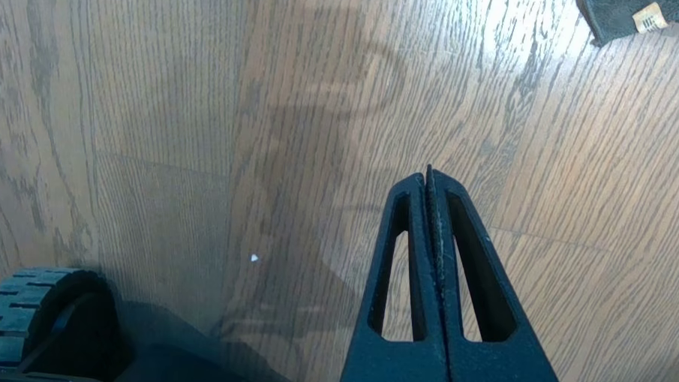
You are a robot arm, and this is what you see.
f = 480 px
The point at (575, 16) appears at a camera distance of 378 mm.
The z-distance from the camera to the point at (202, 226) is 497 mm.
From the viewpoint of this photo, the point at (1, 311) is 430 mm away.
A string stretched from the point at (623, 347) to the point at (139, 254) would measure 523 mm.
